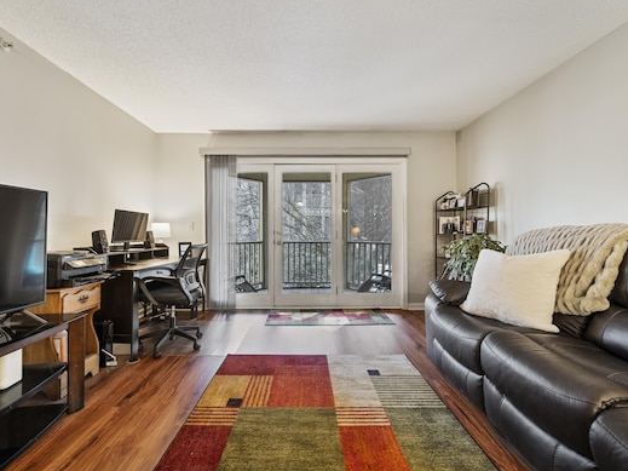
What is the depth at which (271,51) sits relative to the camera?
2.24 m

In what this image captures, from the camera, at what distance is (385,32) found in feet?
6.75

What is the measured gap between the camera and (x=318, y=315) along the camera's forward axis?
3.92 m

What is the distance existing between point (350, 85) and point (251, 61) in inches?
35.9

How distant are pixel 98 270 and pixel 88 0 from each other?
5.74 ft

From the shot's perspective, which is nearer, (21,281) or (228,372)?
(21,281)

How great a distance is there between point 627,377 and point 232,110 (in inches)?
137

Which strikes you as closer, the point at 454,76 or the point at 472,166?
the point at 454,76

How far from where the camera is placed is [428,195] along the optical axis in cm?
425

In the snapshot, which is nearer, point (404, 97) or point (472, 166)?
point (404, 97)

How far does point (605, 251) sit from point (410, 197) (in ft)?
8.43

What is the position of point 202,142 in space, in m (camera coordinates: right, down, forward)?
(-1.48, -1.24, 4.11)

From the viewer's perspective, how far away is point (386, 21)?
1.95 m

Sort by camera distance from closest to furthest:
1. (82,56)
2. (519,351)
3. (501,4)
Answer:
(519,351)
(501,4)
(82,56)

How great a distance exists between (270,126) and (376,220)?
6.04 ft

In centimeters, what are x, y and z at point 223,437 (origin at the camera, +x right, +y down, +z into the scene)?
(-46, 101, 159)

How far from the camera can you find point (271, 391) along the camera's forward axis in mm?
2046

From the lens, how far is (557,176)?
8.60 feet

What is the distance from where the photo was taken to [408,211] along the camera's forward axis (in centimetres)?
421

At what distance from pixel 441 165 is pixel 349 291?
6.82 ft

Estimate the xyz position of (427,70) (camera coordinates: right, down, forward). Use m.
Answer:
(0.92, -1.34, 2.57)

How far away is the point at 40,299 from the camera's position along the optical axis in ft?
5.86

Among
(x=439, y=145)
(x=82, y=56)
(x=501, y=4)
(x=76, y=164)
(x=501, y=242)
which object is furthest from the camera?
(x=439, y=145)
